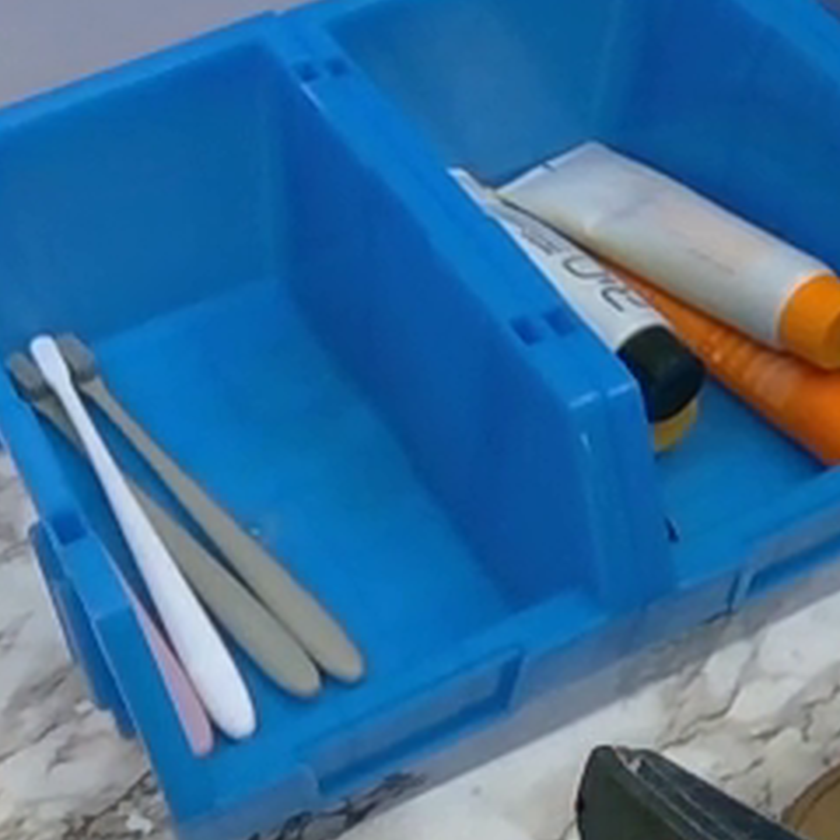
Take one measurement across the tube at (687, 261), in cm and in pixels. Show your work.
Physical span ≈ 3.4 cm
Edges: (671, 291), (717, 208)
Span in pixels = √((717 − 671)² + (291 − 208)²) = 95 px
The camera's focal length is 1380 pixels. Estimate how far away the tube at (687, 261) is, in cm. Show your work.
Depth = focal length × physical span / span in pixels = 1380 × 3.4 / 95 = 49.4 cm
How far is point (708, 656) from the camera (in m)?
0.457
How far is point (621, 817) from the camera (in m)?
0.137
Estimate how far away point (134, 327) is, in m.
0.542
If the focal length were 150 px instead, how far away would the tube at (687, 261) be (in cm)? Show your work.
Depth = focal length × physical span / span in pixels = 150 × 3.4 / 95 = 5.4 cm
